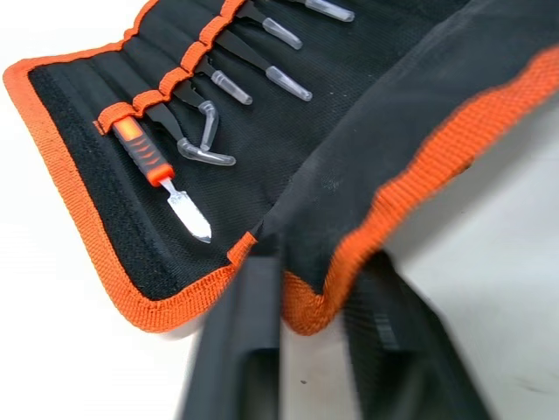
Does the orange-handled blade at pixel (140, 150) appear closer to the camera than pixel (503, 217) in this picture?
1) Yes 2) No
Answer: 2)
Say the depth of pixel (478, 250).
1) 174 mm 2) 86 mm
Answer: 2)
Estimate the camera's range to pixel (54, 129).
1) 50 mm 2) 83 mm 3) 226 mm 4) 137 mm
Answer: 4)
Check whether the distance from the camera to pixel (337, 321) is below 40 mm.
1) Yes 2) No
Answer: 2)
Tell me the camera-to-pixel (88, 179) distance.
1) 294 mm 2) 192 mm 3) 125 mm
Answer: 3)
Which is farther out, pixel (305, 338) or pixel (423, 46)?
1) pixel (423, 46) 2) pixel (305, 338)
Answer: 1)
